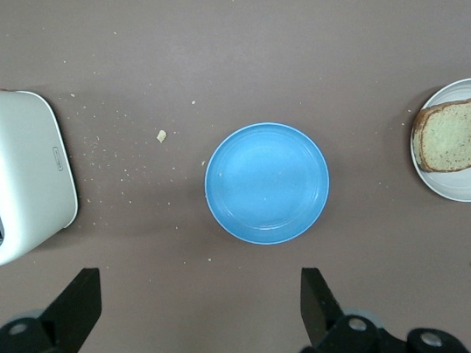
Operator: Robot, is the toaster under 200 millimetres from your finger tips?
(A) Yes
(B) No
Robot: (B) No
